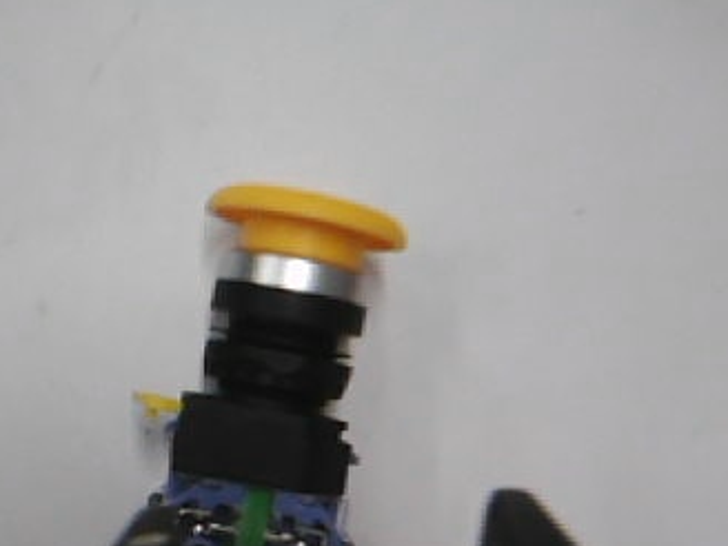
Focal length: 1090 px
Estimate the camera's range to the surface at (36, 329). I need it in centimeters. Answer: I'd estimate 21 cm.
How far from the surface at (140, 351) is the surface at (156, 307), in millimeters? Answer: I'd say 9 mm.
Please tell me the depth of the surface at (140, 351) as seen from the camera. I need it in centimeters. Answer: I'd say 21 cm.
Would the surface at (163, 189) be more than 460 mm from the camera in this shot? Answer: No.
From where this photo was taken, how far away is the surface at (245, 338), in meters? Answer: 0.19 m from the camera.
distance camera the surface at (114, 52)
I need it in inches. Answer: Its depth is about 9 in.
